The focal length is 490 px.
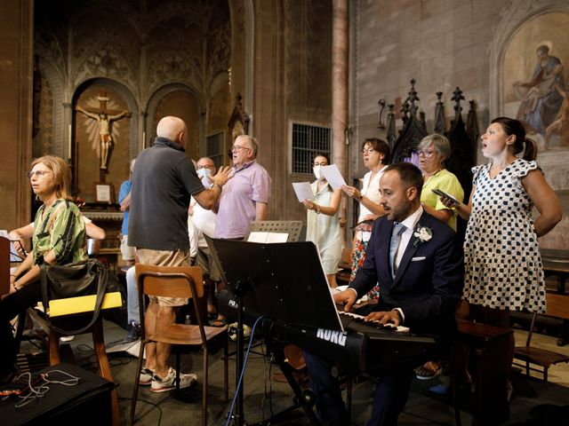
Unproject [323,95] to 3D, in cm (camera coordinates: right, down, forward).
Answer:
(78, -238, 984)

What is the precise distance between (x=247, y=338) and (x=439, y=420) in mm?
2062

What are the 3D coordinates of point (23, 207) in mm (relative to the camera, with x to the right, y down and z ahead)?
(-3719, -82, 6957)

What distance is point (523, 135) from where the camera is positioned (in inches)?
120

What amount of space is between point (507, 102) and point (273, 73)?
419cm

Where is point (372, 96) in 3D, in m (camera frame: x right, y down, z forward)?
(1.70, -2.25, 9.38)

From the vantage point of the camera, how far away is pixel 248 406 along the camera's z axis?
10.3ft

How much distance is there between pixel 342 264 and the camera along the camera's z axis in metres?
6.46

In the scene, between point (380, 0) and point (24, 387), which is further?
point (380, 0)

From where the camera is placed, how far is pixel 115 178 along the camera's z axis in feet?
42.3

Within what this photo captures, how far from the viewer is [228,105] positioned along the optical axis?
42.1 feet

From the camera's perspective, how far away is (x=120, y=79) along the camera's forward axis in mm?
13109

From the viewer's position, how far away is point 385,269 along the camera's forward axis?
2496 mm

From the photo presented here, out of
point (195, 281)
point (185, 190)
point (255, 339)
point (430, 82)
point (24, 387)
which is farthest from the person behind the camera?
point (430, 82)

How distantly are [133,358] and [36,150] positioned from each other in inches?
368

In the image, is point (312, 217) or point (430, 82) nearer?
point (312, 217)

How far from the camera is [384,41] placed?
30.0ft

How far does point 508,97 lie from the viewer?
7.03m

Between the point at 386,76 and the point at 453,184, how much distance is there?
6.18 meters

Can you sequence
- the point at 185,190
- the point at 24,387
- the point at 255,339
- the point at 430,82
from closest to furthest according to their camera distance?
the point at 24,387
the point at 185,190
the point at 255,339
the point at 430,82

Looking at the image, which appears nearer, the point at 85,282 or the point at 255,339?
the point at 85,282

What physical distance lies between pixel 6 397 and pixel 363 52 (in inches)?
353

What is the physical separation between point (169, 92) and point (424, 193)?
11.6 metres
